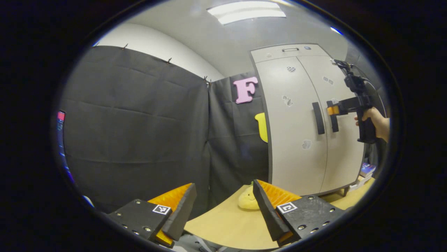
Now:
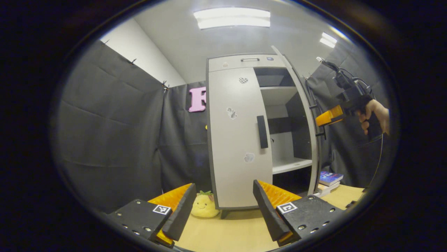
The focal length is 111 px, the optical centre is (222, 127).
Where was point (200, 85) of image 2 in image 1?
[243, 77]
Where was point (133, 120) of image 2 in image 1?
[181, 115]
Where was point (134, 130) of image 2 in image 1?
[184, 125]
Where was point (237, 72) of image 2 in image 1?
[283, 61]
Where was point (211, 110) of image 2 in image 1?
[266, 99]
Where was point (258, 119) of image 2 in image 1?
[313, 105]
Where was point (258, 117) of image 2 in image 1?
[313, 104]
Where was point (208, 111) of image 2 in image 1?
[263, 100]
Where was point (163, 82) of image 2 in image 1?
[204, 78]
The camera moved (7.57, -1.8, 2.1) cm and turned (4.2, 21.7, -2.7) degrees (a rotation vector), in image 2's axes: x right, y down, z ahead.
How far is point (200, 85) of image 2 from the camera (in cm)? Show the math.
Same point in image 1: (243, 77)
Lens distortion: too large to triangulate
Estimated depth ≈ 124.1 cm
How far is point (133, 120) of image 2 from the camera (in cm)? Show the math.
Same point in image 1: (181, 115)
Lens distortion: too large to triangulate
Estimated depth ≈ 73.4 cm
